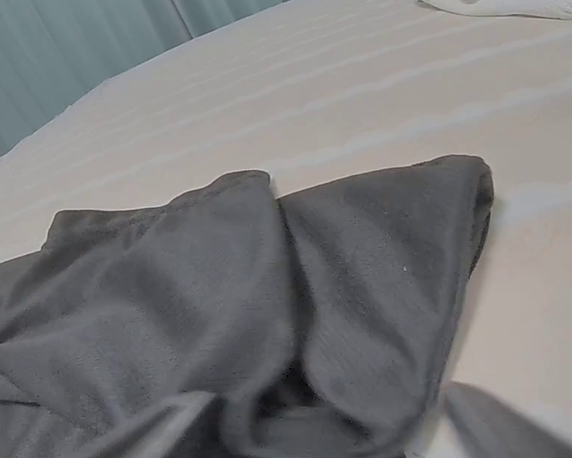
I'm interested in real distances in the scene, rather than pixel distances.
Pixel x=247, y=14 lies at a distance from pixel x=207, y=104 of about 126.8 cm.
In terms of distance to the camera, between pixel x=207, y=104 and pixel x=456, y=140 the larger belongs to pixel x=207, y=104.
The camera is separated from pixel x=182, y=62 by 81.1 cm.
